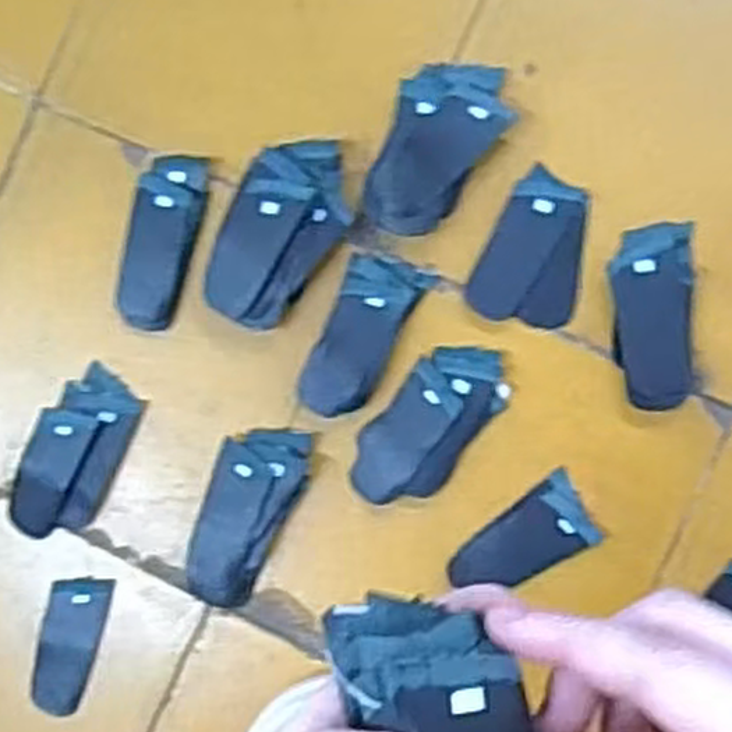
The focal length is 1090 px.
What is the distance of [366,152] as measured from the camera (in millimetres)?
562

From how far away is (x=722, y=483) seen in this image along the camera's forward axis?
0.536 m

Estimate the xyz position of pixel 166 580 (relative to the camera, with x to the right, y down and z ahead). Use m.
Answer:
(-0.105, 0.113, 0.573)

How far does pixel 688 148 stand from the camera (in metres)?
0.544

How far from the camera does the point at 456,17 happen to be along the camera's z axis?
559 millimetres

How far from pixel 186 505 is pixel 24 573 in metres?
0.096

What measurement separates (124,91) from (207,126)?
0.159 ft

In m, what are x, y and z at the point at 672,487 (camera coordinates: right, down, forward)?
(0.151, 0.060, 0.539)

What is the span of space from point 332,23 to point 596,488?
273 mm

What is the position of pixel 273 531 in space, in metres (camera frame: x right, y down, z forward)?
(-0.047, 0.085, 0.558)

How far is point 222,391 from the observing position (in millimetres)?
566

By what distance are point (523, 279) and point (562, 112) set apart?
0.284 feet

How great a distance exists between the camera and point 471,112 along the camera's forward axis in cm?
53.9

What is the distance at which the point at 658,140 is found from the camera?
54.6 cm

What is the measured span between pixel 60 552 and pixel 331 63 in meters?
0.294

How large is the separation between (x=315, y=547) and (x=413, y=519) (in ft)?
0.174

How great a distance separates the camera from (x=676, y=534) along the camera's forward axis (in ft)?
1.762

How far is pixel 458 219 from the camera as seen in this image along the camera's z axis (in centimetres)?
55.5
